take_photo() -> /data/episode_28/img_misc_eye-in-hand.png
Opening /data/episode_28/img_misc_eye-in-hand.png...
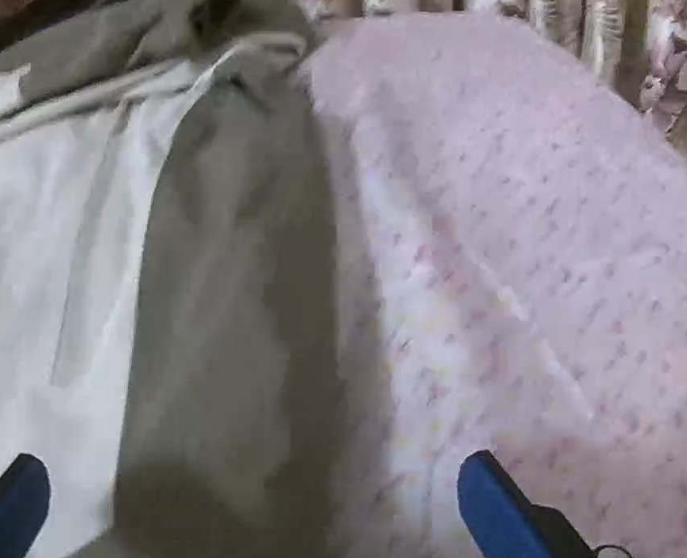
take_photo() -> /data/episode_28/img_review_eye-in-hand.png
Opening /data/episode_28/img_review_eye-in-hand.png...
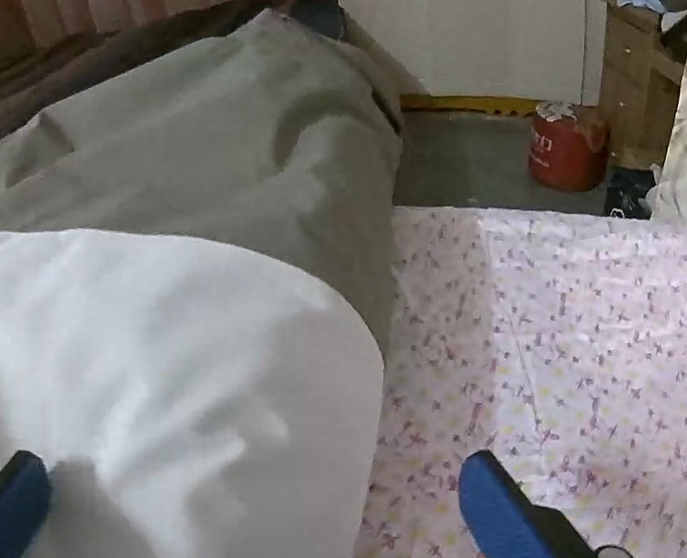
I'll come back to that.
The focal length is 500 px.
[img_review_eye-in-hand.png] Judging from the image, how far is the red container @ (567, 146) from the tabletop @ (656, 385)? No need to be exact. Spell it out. One thousand seven hundred four millimetres
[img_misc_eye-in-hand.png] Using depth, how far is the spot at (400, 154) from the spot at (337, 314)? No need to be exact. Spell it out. One hundred nine millimetres
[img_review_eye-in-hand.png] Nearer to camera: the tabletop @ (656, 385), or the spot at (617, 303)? The tabletop @ (656, 385)
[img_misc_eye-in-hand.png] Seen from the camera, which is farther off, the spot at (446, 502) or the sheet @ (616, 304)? The sheet @ (616, 304)
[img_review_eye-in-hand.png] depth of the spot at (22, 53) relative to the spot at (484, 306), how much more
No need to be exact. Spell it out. Two thousand three hundred eighty-one millimetres
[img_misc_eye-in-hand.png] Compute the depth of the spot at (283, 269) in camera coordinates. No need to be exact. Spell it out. One hundred ninety-two millimetres
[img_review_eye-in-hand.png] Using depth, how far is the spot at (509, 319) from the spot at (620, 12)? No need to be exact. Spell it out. One thousand seven hundred five millimetres
